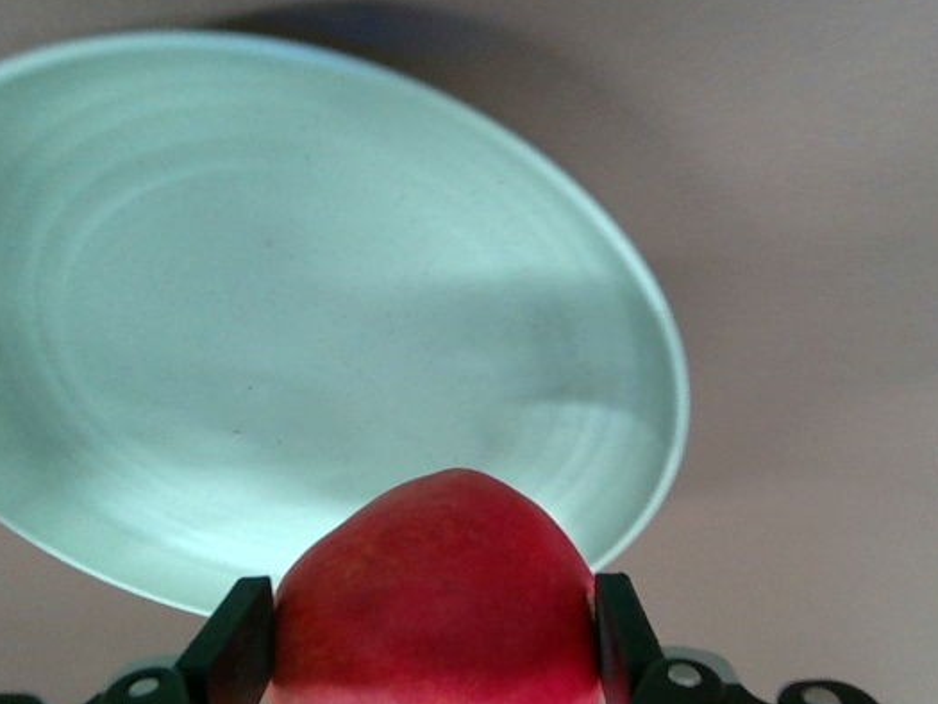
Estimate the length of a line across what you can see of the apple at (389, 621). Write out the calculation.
Physical span ~ 6.3 cm
Edge pixels: (277, 621), (592, 621)
Span in the image = 592 - 277 = 315 px
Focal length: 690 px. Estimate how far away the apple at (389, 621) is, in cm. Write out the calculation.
Distance = focal length * physical span / span in the image = 690 * 6.3 / 315 = 13.8 cm
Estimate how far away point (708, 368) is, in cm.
21.1
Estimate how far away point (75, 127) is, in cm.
15.7
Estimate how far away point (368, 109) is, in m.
0.15
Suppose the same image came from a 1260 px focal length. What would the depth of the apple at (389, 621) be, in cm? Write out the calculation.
Distance = focal length * physical span / span in the image = 1260 * 6.3 / 315 = 25.2 cm
